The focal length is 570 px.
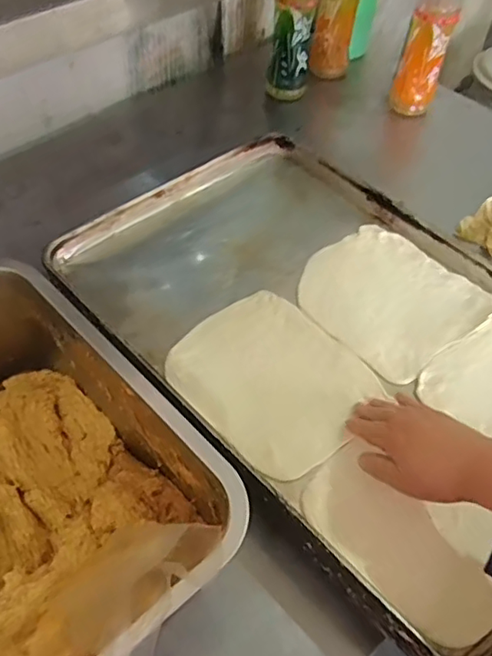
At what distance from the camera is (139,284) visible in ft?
2.143

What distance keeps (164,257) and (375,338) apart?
0.847ft

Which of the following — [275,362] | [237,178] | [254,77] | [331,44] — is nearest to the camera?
[275,362]

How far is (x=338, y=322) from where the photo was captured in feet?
2.120

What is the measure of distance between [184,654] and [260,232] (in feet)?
1.579

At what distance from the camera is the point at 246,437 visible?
0.546m

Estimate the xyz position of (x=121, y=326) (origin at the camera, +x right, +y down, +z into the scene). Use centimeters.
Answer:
(-13.9, -0.1, 64.2)

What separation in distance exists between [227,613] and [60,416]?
24.1cm

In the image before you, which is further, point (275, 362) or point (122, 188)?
point (122, 188)

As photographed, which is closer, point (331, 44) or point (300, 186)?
point (300, 186)

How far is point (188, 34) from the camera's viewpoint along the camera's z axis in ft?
3.345

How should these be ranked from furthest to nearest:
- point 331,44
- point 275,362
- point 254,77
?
point 254,77, point 331,44, point 275,362

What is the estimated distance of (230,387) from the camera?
1.913 feet

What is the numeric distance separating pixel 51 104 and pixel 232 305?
505mm

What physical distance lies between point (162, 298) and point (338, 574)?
1.137 feet

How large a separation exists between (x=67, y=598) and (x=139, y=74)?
2.878ft

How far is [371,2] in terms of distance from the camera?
1101 mm

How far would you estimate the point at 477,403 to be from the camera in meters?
0.592

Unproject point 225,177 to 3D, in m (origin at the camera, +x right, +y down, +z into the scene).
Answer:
(-0.027, -0.199, 0.775)

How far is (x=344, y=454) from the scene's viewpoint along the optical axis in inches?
21.08

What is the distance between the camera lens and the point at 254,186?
0.786m

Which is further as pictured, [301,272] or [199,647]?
[301,272]

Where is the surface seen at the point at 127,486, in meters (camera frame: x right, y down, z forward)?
(-0.099, 0.132, 0.469)
